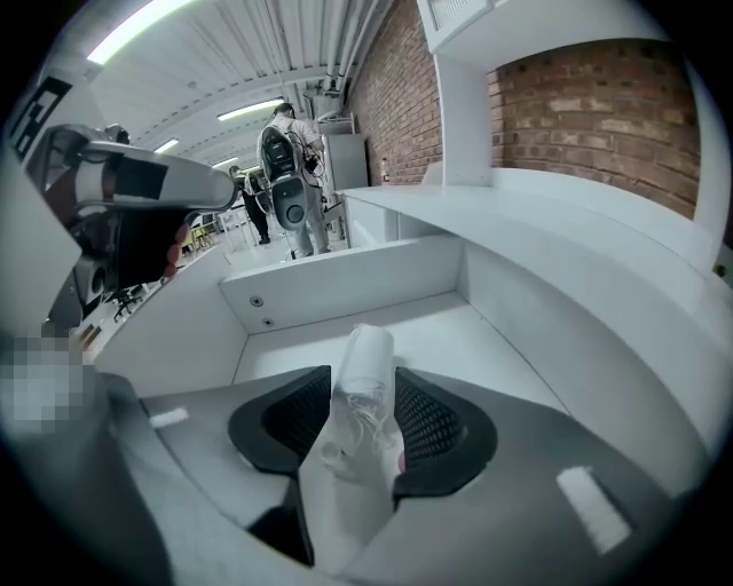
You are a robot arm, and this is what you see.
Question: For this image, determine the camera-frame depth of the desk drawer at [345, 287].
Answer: Somewhere near 18.8 centimetres.

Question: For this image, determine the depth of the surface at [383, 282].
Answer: Somewhere near 19.5 centimetres.

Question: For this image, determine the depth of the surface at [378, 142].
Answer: Somewhere near 171.1 centimetres.

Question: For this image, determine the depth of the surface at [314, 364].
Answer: Somewhere near 15.7 centimetres.

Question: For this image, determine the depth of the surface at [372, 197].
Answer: Somewhere near 21.2 centimetres.

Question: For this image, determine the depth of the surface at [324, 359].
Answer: Somewhere near 16.1 centimetres.

